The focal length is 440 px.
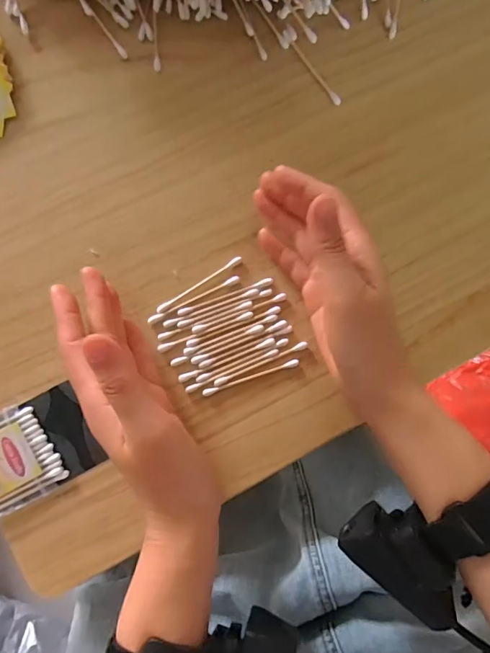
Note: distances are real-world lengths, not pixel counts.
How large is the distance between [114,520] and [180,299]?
159mm

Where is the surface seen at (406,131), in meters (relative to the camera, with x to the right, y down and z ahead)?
(0.124, -0.150, 0.337)

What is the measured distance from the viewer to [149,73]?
1.096 feet

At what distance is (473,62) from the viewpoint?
1.130 feet

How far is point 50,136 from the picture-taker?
1.075 ft

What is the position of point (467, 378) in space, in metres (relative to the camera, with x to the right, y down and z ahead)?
(0.377, 0.087, 0.743)

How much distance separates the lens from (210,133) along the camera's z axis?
33.0cm

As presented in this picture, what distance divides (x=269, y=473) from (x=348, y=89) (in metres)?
0.29

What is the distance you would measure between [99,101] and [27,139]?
2.42 inches

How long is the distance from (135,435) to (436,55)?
358 mm

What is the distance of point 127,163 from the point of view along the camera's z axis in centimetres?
32.6

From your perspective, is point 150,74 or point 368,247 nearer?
point 368,247

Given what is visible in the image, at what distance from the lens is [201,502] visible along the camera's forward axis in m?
0.23

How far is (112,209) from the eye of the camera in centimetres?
32.3

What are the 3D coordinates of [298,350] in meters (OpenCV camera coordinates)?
(0.039, 0.017, 0.316)

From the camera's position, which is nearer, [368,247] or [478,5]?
[368,247]

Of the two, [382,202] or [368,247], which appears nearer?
[368,247]

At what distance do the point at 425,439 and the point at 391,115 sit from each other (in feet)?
0.80

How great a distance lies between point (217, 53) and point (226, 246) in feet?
0.49

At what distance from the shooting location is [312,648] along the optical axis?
295 millimetres

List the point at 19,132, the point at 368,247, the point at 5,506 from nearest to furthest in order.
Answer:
the point at 368,247 → the point at 5,506 → the point at 19,132

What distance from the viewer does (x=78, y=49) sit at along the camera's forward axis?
1.095 ft

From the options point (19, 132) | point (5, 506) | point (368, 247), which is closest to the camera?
point (368, 247)
